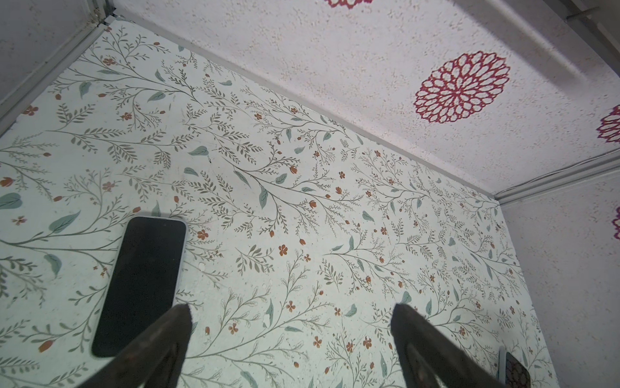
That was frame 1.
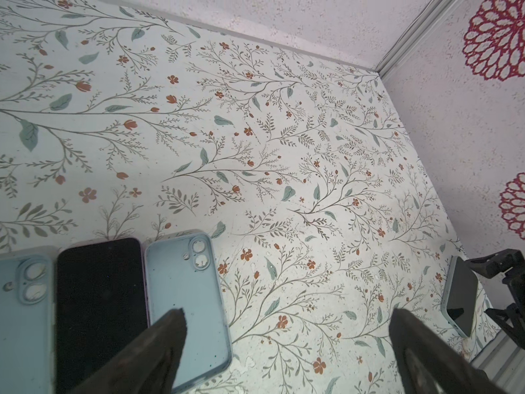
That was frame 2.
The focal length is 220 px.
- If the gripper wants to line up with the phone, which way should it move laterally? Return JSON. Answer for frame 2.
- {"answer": "left"}
